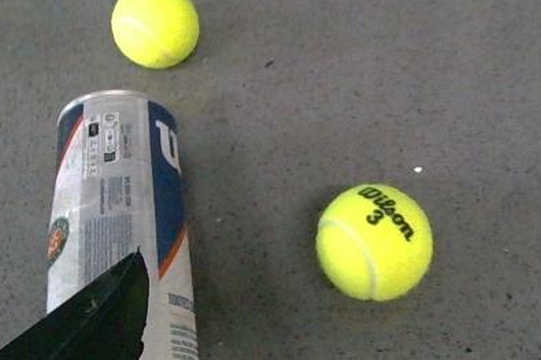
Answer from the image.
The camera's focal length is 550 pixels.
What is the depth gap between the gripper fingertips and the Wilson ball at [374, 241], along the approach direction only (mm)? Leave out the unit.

155

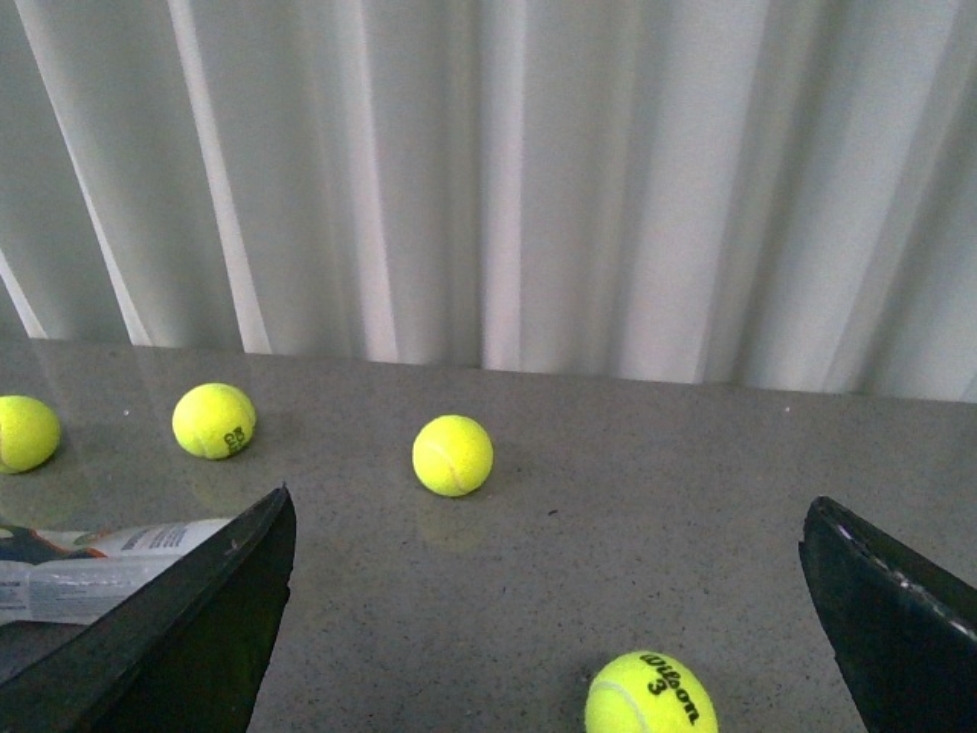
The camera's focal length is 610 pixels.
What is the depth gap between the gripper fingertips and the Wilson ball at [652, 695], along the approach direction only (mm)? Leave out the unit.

109

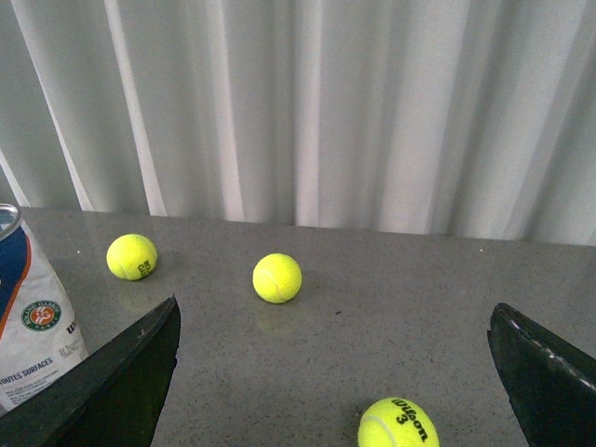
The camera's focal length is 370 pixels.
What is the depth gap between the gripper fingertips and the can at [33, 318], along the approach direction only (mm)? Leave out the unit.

138

